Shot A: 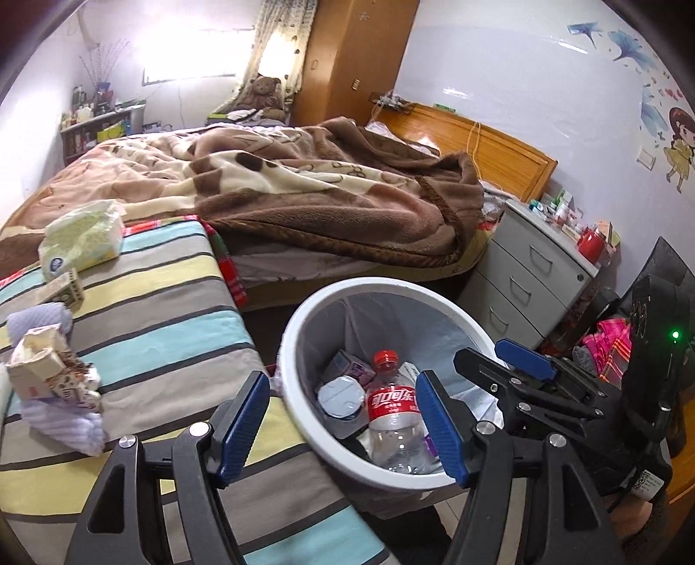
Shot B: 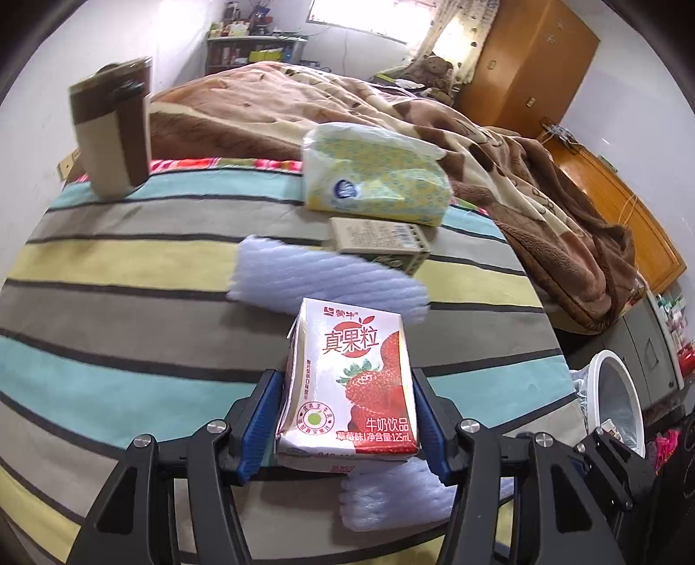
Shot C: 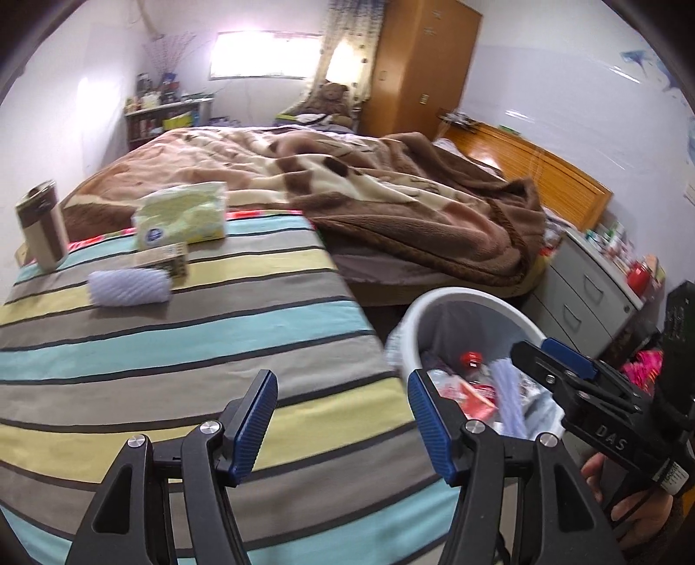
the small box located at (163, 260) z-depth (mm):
245
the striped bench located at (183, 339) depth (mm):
215
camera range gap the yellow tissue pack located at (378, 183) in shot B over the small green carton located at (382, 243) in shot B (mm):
47
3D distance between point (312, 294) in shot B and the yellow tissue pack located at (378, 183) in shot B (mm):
136
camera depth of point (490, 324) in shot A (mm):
908
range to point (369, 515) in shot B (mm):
88
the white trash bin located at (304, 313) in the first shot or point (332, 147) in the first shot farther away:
point (332, 147) in the first shot
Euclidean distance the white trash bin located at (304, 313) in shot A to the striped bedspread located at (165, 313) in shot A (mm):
143
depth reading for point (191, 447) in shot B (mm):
62
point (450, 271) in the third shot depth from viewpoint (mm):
591
